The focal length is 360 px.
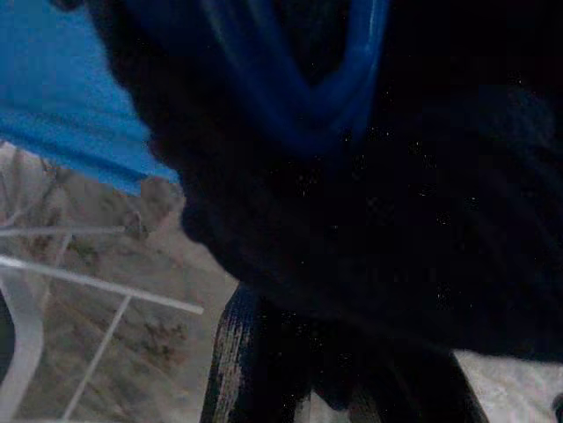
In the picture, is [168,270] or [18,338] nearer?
[18,338]

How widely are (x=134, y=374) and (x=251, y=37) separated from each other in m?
1.169

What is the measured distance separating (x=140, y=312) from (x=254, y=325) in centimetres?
110.8

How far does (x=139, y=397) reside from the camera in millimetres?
1005

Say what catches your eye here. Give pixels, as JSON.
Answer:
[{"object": "blue hanger", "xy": [299, 97]}]

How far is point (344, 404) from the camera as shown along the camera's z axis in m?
0.065

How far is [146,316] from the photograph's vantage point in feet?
3.385

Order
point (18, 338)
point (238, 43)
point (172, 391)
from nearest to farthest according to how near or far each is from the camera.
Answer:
point (238, 43) < point (18, 338) < point (172, 391)

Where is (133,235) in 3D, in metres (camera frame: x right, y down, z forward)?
(-0.475, 0.068, 1.105)

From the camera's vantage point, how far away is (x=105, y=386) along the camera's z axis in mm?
1076

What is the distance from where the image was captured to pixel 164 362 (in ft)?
3.207

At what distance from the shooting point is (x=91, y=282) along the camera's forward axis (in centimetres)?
79.5

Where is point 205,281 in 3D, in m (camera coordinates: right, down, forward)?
(-0.215, 0.181, 0.951)

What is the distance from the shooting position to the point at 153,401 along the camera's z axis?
0.979 meters

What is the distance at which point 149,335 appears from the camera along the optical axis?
1.018 metres

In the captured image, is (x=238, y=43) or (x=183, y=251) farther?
(x=183, y=251)

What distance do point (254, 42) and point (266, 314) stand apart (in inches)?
1.82

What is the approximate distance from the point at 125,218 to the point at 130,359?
0.423 meters
